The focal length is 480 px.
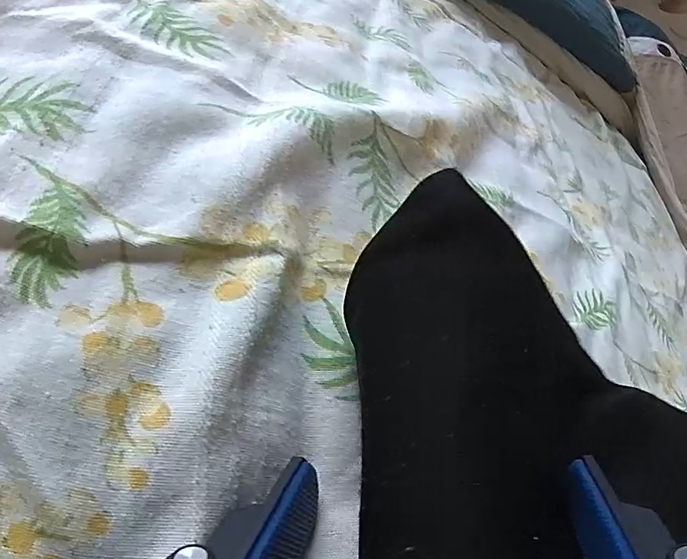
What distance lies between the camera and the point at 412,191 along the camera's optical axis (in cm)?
20.2

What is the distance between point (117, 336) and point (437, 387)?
3.38 inches

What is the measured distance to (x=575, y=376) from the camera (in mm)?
148

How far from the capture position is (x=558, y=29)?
0.534 metres

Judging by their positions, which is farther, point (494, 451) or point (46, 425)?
point (494, 451)

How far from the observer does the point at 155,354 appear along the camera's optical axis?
10.8 cm

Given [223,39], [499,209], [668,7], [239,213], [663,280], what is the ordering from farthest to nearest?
1. [668,7]
2. [663,280]
3. [499,209]
4. [223,39]
5. [239,213]

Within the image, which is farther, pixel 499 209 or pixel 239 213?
pixel 499 209

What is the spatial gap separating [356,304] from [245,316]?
40mm

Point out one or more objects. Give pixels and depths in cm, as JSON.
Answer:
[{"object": "bed", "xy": [58, 155], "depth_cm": 11.7}]

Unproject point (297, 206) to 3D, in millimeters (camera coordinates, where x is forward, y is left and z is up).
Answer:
(163, 16, 25)

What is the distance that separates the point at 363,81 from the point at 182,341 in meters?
0.183

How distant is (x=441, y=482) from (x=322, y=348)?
53 mm

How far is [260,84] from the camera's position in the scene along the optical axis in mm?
188

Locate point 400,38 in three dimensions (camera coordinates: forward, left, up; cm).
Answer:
(31.5, -3.3, 17.7)

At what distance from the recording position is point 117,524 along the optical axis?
8.1 centimetres

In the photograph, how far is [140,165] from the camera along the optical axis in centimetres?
13.3

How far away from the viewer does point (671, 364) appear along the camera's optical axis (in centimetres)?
31.3
